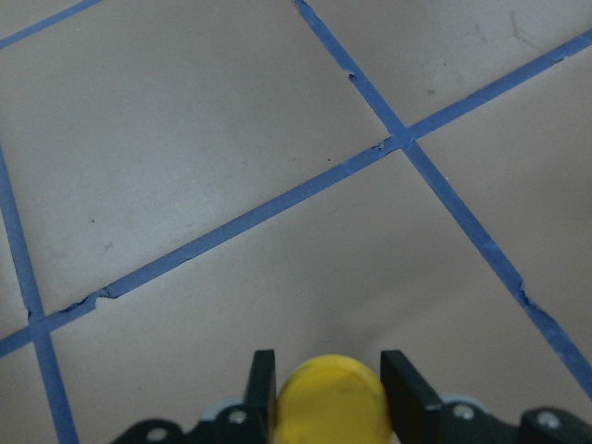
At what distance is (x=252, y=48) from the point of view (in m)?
0.308

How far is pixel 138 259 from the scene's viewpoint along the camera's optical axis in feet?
0.843

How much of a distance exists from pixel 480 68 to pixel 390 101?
0.201 ft

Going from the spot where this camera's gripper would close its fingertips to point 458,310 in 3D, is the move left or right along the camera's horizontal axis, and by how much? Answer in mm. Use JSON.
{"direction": "right", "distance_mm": 71}

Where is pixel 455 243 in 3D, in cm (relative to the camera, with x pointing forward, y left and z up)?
(23.5, -8.6, -1.2)

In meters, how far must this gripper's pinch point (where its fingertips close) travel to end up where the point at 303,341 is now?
0.067

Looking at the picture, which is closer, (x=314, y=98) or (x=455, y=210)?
(x=455, y=210)

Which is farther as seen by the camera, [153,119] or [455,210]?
[153,119]

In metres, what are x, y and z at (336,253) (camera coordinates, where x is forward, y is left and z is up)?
(0.242, -0.022, -0.018)

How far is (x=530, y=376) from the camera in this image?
20.6 centimetres

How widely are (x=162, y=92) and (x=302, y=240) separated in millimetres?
152

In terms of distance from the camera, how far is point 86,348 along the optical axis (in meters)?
0.241

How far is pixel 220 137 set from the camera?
0.927ft

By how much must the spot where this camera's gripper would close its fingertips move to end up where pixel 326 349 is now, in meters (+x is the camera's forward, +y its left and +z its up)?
(0.063, -0.003, -0.008)

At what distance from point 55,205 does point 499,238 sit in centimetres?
27.2

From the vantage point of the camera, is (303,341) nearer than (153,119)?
Yes

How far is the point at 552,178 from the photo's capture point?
9.51 inches

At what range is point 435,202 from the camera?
24.6 cm

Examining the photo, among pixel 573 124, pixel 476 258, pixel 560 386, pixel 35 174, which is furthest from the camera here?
pixel 35 174

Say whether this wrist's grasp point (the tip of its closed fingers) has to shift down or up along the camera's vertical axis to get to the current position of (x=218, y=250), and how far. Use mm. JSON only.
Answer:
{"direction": "up", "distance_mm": 41}

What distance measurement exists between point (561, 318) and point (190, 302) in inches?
7.66

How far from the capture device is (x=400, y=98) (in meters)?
0.275

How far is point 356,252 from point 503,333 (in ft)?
0.276

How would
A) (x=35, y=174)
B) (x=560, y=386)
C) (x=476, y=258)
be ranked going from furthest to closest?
(x=35, y=174) > (x=476, y=258) > (x=560, y=386)

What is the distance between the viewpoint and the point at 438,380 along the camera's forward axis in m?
0.211

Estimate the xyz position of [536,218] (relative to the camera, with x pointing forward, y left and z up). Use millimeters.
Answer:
(234, -130, 2)

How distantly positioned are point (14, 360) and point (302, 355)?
165 mm
